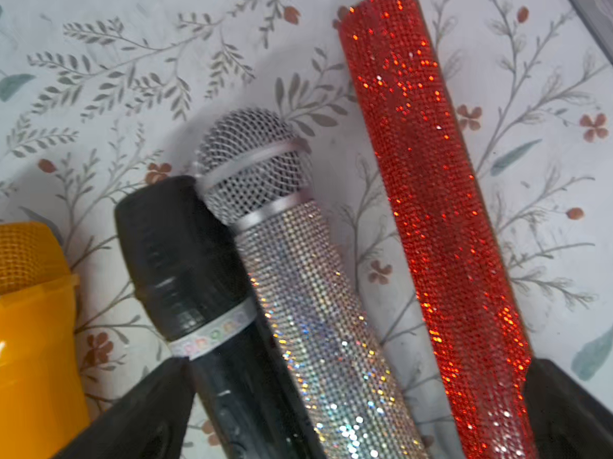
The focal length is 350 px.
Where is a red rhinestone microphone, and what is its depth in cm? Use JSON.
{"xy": [433, 192], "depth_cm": 14.7}
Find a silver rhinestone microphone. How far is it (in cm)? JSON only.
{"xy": [253, 166], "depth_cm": 14.0}
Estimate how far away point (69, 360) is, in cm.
16.5
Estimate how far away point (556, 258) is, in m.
0.175
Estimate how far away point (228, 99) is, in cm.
18.8
